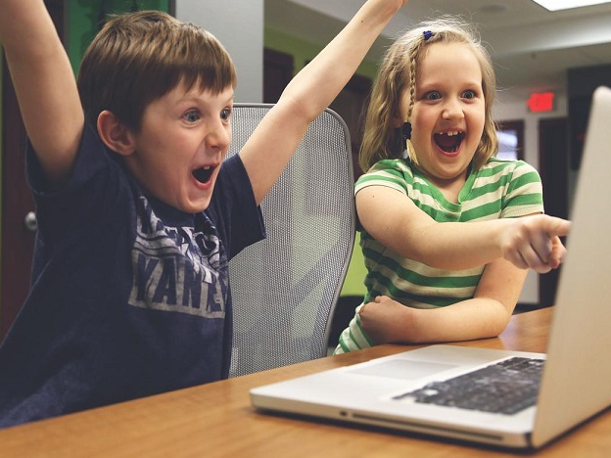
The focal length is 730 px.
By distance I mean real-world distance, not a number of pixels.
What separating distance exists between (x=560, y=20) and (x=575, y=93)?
1.31m

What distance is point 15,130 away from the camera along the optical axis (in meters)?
3.38

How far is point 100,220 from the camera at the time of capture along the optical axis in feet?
2.74

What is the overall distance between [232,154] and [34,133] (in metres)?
0.47

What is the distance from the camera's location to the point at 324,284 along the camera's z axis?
4.03 ft

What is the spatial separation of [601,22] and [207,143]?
584 centimetres

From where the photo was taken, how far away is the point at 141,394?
849mm

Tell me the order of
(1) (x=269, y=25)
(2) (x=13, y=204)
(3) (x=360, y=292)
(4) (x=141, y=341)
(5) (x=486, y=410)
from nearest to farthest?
(5) (x=486, y=410)
(4) (x=141, y=341)
(2) (x=13, y=204)
(1) (x=269, y=25)
(3) (x=360, y=292)

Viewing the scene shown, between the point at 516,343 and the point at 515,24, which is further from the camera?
the point at 515,24

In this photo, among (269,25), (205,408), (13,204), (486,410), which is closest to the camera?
(486,410)

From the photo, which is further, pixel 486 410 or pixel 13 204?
pixel 13 204

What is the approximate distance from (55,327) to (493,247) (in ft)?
1.60

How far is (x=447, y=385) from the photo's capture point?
1.96 feet

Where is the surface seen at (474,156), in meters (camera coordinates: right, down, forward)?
(0.29, -0.13, 1.25)

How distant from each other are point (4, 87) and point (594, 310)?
3.36m

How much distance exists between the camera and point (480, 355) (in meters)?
0.80

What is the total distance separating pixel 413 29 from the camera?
4.42ft

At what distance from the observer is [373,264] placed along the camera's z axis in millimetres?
1209

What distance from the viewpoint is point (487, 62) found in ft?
4.20

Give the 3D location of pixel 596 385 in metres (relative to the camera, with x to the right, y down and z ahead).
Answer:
(0.22, 0.12, 0.54)

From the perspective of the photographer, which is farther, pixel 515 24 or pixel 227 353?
pixel 515 24

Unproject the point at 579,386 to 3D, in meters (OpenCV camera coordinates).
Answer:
(0.19, 0.11, 0.50)

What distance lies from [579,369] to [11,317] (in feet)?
11.0
